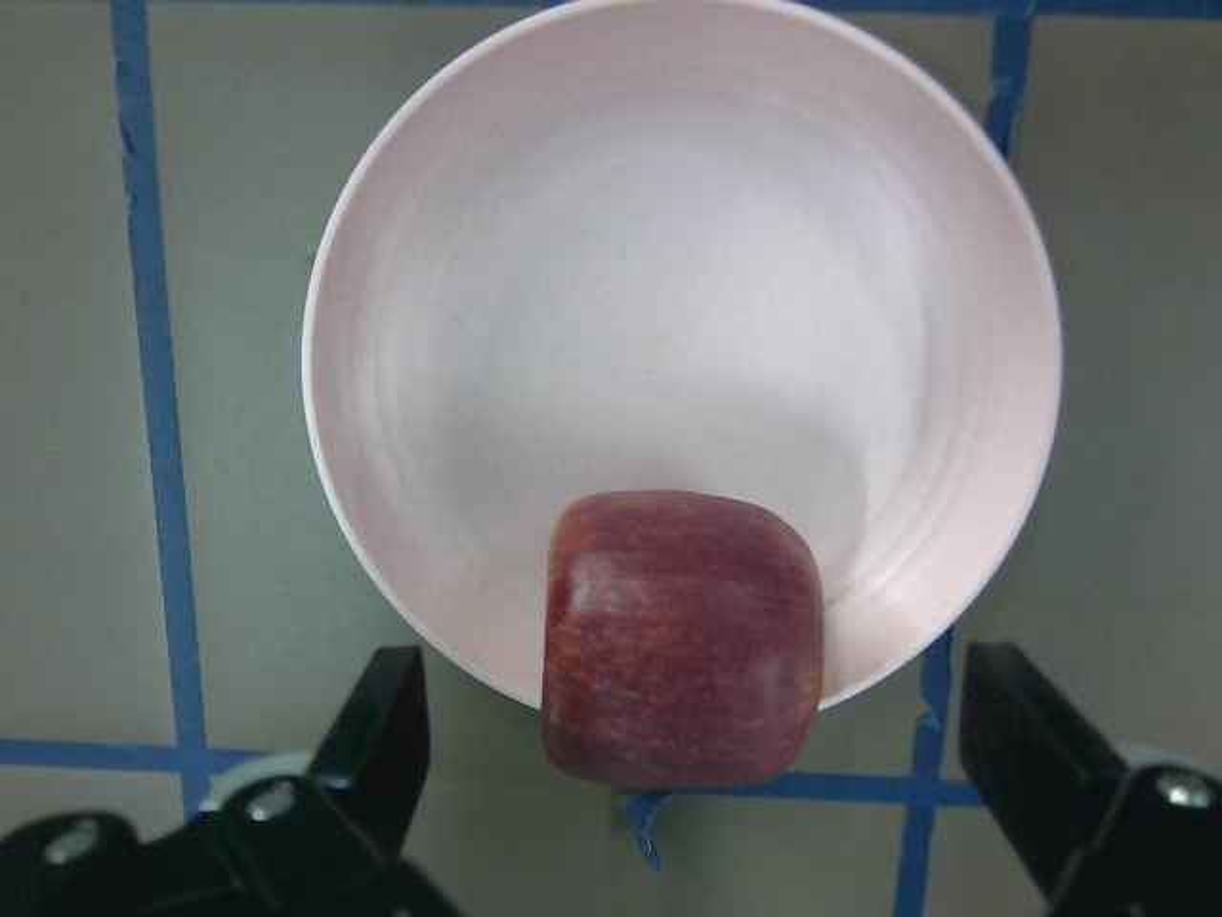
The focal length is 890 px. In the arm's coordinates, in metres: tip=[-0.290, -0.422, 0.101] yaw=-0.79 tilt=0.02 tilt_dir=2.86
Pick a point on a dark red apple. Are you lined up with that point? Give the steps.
Dark red apple: at (684, 600)
Where the gripper would land: (685, 592)
Gap right in the picture ≈ 0.000 m
Gap up in the picture ≈ -0.001 m
Picture right, in the arm's axes = (cos(yaw), sin(yaw)) = (cos(-0.79), sin(-0.79)) = (0.704, -0.710)
Picture up, in the arm's axes = (-sin(yaw), cos(yaw)) = (0.710, 0.704)
Move = gap right × picture right + gap up × picture up = 0.000 × (0.704, -0.710) + (-0.001) × (0.710, 0.704) = (-0.001, -0.001) m
New position = tip + move = (-0.290, -0.422) + (-0.001, -0.001) = (-0.291, -0.423) m
Length of the move = √((-0.001)² + (-0.001)²) = 0.001 m
Lined up (within 0.02 m)? 0.001 < 0.02, so yes
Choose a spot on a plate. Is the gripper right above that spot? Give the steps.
Plate: at (669, 243)
Where the gripper would land: (685, 592)
Gap right in the picture ≈ -0.002 m
Gap up in the picture ≈ 0.076 m
Picture right, in the arm's axes = (cos(yaw), sin(yaw)) = (cos(-0.79), sin(-0.79)) = (0.704, -0.710)
Picture up, in the arm's axes = (-sin(yaw), cos(yaw)) = (0.710, 0.704)
Move = gap right × picture right + gap up × picture up = -0.002 × (0.704, -0.710) + 0.076 × (0.710, 0.704) = (0.053, 0.055) m
New position = tip + move = (-0.290, -0.422) + (0.053, 0.055) = (-0.237, -0.367) m
Length of the move = √(0.053² + 0.055²) = 0.076 m
Lined up (within 0.02 m)? 0.076 ≥ 0.02, so no
